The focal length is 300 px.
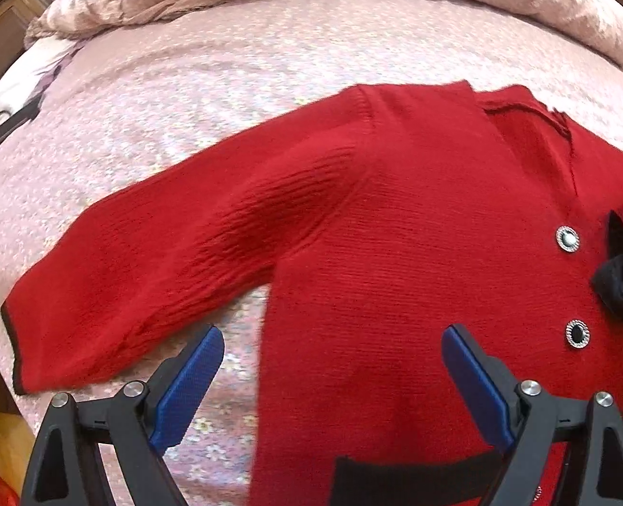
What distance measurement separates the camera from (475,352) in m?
0.086

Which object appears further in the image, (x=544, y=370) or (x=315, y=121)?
(x=315, y=121)

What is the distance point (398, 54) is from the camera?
0.267m

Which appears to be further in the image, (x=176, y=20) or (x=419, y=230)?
(x=176, y=20)

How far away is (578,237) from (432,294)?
0.148 m

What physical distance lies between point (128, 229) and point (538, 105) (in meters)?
0.371

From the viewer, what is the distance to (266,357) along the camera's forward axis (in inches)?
6.11

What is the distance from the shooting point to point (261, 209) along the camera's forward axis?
168 mm

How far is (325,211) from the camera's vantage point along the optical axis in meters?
0.181

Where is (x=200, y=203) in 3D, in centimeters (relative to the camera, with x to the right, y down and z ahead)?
(-7.5, -3.2, 18.6)

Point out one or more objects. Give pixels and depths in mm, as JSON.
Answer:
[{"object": "pink bedsheet", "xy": [198, 81], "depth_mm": 262}, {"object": "red knit cardigan", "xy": [405, 221], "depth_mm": 180}]

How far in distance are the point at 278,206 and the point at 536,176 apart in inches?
8.36

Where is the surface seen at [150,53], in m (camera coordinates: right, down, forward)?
(-0.245, -0.290, 0.312)

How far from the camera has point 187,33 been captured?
1.075ft

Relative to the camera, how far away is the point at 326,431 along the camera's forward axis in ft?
0.462

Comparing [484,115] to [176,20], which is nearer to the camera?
[484,115]

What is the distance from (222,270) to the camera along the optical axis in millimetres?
158

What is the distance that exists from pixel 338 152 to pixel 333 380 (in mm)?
141
